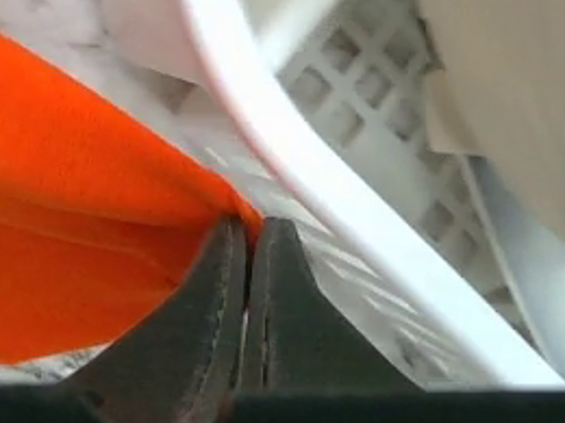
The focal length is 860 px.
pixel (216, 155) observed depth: 34.2 cm
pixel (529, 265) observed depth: 35.2 cm
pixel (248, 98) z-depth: 16.7 cm
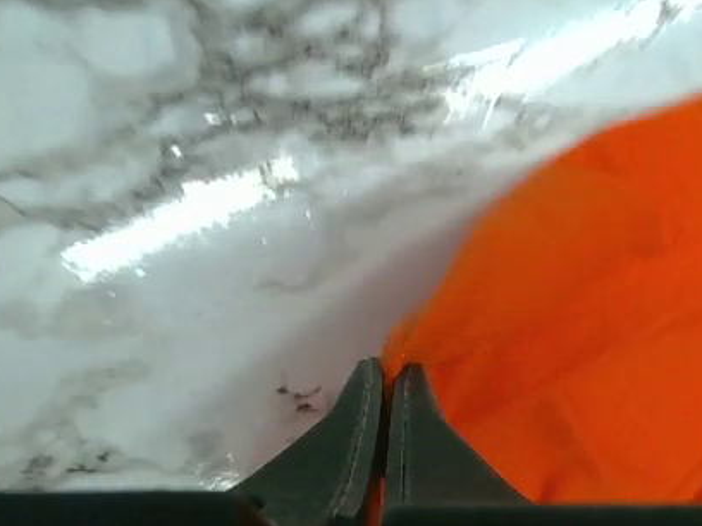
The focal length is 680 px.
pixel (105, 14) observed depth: 23.7 cm
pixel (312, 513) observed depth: 7.1 cm
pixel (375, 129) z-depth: 24.6 cm
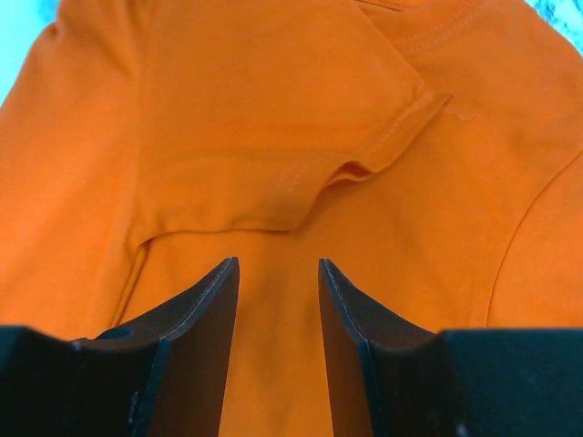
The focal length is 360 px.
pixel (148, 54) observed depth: 20.0 cm
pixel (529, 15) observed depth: 20.4 cm
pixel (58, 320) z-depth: 19.0 cm
